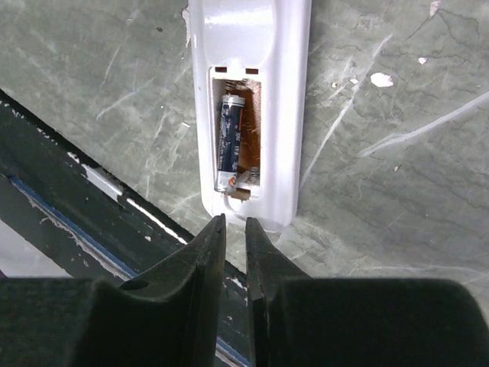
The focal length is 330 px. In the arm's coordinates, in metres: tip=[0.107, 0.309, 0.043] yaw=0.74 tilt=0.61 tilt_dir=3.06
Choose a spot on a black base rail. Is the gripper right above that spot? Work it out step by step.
Black base rail: pixel (32, 176)
Spot straight below the gripper: (245, 211)
Gap right in the picture: about -0.187 m
Gap up in the picture: about -0.023 m (measured in the arm's xy plane; from this camera angle, the point appears above the landing spot)
Picture right, in the arm's axes = (cos(yaw), sin(yaw)) = (cos(0.74), sin(0.74)) = (0.738, 0.674)
Picture up, in the arm's axes = (-sin(yaw), cos(yaw)) = (-0.674, 0.738)
Move = gap right * picture right + gap up * picture up = -0.187 * (0.738, 0.674) + (-0.023) * (-0.674, 0.738) = (-0.123, -0.143) m
Target = tip + move = (0.107, 0.309) + (-0.123, -0.143) = (-0.016, 0.166) m
Distance to move = sqrt((-0.123)^2 + (-0.143)^2) = 0.189 m
Lined up (within 0.02 m)? 0.189 >= 0.02, so no
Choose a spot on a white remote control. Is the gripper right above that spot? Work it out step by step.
White remote control: pixel (247, 115)
Spot straight below the gripper: (245, 211)
Gap right in the picture: about -0.001 m
Gap up in the picture: about 0.045 m
Picture right, in the arm's axes = (cos(yaw), sin(yaw)) = (cos(0.74), sin(0.74)) = (0.738, 0.674)
Picture up, in the arm's axes = (-sin(yaw), cos(yaw)) = (-0.674, 0.738)
Move = gap right * picture right + gap up * picture up = -0.001 * (0.738, 0.674) + 0.045 * (-0.674, 0.738) = (-0.031, 0.033) m
Target = tip + move = (0.107, 0.309) + (-0.031, 0.033) = (0.076, 0.342) m
Distance to move = sqrt((-0.031)^2 + 0.033^2) = 0.045 m
Lined up (within 0.02 m)? 0.045 >= 0.02, so no
